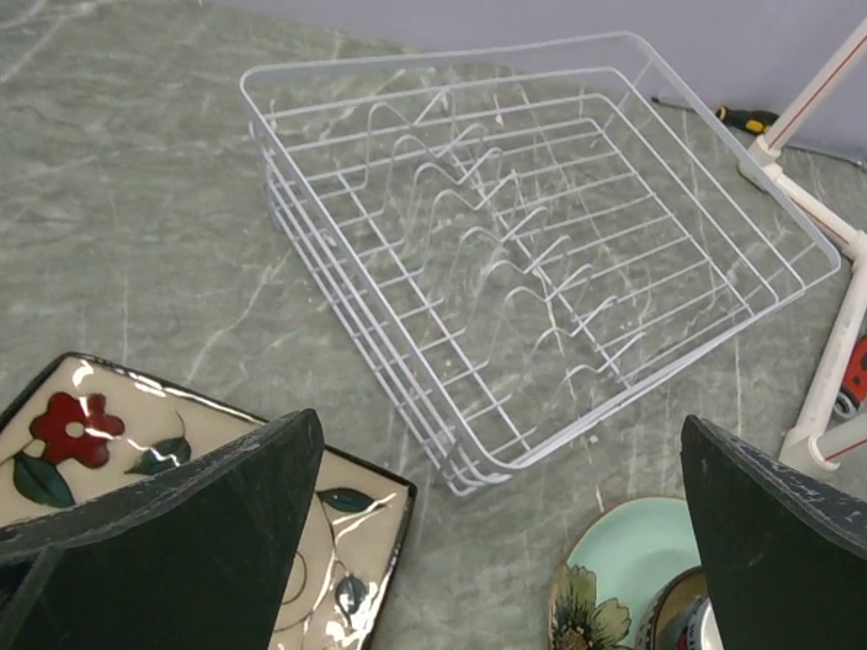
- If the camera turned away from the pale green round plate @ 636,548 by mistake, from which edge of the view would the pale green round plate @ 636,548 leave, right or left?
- right
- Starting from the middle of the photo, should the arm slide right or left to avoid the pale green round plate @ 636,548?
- left
